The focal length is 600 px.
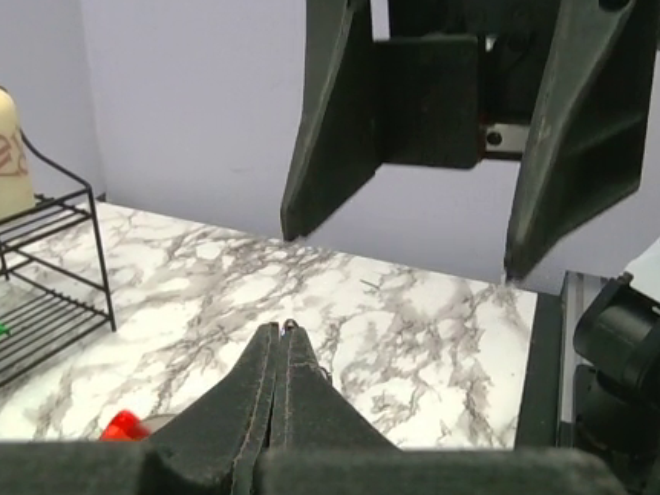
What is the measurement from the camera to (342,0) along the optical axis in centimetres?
20.4

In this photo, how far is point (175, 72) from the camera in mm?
878

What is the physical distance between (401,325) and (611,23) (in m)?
0.541

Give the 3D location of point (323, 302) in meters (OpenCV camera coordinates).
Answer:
(-0.008, 0.066, 0.721)

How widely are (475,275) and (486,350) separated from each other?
20.1cm

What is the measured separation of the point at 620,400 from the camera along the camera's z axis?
1.595ft

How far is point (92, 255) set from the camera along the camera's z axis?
80.5 cm

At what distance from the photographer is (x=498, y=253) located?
814mm

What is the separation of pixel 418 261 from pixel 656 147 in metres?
0.323

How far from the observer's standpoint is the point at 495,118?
0.229 meters

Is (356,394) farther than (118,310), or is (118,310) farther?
(118,310)

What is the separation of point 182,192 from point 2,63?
309 millimetres

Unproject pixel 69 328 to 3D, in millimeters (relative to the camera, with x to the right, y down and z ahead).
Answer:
(-287, 89, 646)

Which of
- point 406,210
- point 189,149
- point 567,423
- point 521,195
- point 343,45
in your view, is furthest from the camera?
point 189,149

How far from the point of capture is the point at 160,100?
906mm

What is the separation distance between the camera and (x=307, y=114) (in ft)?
0.646

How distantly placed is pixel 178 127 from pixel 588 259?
61.5 centimetres

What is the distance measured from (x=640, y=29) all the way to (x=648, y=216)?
634mm

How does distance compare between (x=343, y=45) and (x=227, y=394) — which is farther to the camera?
(x=343, y=45)

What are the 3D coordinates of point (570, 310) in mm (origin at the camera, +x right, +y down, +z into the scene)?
(289, 76, 727)

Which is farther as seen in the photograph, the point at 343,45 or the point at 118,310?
the point at 118,310

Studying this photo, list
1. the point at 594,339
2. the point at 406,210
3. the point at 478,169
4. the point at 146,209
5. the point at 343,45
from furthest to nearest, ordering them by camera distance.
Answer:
the point at 146,209 > the point at 406,210 > the point at 478,169 > the point at 594,339 > the point at 343,45

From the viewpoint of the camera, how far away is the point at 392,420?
54.6cm
